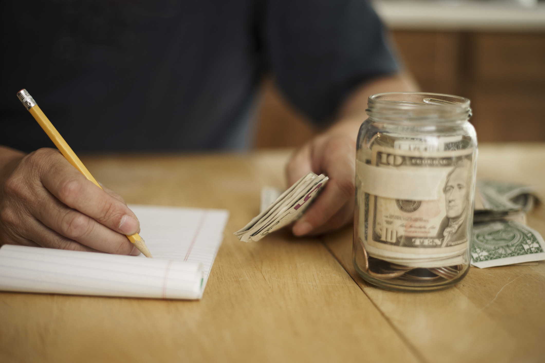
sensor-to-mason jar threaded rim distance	37 centimeters.
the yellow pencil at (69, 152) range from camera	43 centimeters.
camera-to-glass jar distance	36 centimeters.
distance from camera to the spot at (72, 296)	39 centimeters.
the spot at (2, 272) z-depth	39 centimeters.
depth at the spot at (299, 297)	39 centimeters.
